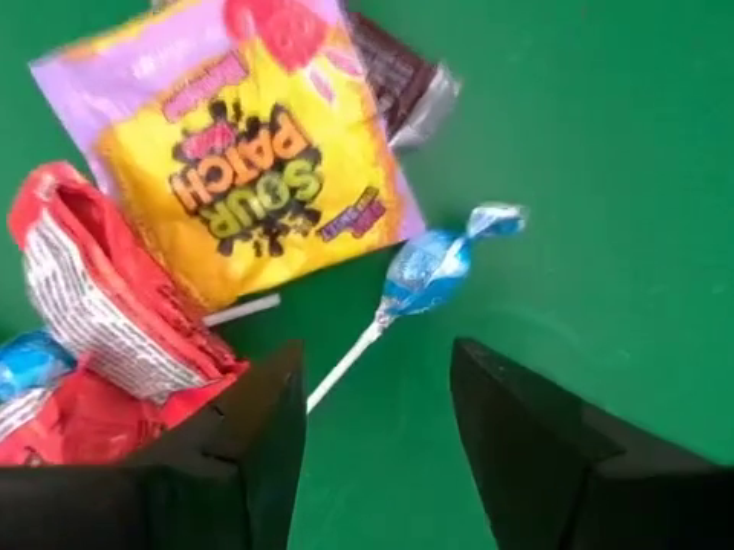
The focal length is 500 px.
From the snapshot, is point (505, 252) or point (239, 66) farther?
point (505, 252)

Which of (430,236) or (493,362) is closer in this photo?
(493,362)

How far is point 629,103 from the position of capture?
14.4cm

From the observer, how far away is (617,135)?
14.5cm

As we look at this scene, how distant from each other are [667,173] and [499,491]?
111 mm

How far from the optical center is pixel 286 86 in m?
0.122

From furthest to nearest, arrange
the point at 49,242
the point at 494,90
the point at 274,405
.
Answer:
the point at 494,90 → the point at 49,242 → the point at 274,405

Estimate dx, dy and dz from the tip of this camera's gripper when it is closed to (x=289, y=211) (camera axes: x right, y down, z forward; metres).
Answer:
(-0.023, -0.035, 0.020)

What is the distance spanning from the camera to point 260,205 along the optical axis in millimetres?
129

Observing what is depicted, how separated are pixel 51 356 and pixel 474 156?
0.124 m

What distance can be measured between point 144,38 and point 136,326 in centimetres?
7.1

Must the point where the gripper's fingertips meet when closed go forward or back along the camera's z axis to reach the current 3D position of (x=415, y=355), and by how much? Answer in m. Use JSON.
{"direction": "forward", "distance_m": 0.036}

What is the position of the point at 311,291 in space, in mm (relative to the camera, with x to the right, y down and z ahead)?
(-16, 5, 141)

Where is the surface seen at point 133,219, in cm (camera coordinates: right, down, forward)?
(-6.1, -1.5, 12.7)

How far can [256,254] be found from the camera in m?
0.133

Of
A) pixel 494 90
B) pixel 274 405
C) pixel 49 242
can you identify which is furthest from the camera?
pixel 494 90

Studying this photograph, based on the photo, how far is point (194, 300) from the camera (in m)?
0.133

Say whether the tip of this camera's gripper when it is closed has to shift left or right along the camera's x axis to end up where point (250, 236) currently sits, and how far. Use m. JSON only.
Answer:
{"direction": "left", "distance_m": 0.034}

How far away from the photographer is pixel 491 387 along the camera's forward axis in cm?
8.3

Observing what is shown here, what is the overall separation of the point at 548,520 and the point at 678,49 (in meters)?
0.137

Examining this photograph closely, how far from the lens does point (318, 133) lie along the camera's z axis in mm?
125

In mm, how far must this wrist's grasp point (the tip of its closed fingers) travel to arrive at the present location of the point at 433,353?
40

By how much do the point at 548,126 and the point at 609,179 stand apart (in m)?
0.023

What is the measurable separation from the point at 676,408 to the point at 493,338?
6.0 centimetres

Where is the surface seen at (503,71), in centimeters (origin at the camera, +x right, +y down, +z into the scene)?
(3.8, -5.7, 14.0)

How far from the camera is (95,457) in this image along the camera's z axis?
0.398ft
